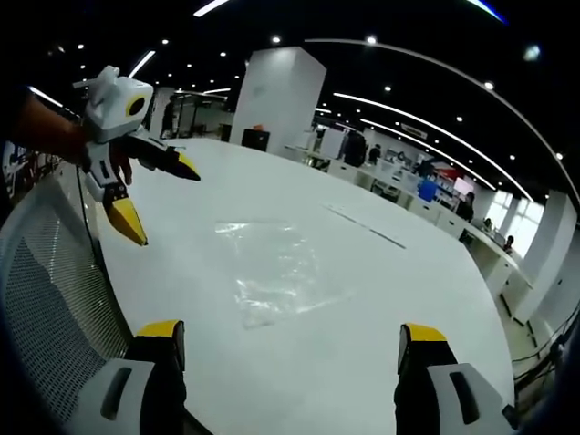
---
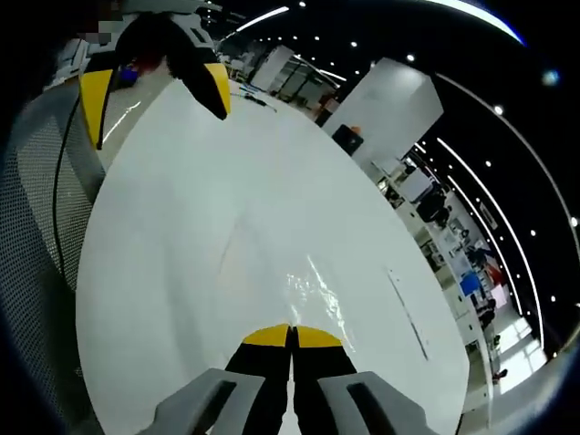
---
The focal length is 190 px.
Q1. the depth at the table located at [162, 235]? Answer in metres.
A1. 0.187

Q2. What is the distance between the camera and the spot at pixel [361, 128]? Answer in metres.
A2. 2.223

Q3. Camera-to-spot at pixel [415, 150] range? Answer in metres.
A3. 4.117

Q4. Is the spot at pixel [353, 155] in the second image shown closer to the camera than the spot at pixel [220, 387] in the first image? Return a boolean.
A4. False

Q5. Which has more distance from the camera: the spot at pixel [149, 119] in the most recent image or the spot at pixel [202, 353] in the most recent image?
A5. spot at pixel [149, 119] in the most recent image

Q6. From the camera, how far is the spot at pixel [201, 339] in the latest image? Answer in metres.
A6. 0.140

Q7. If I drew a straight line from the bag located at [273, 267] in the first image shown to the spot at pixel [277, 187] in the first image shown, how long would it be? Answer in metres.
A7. 0.430

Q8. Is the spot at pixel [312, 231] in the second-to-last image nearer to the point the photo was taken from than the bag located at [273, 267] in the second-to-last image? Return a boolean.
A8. False

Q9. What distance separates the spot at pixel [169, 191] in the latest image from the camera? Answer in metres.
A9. 0.232

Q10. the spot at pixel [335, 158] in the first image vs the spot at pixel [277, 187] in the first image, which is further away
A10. spot at pixel [335, 158] in the first image

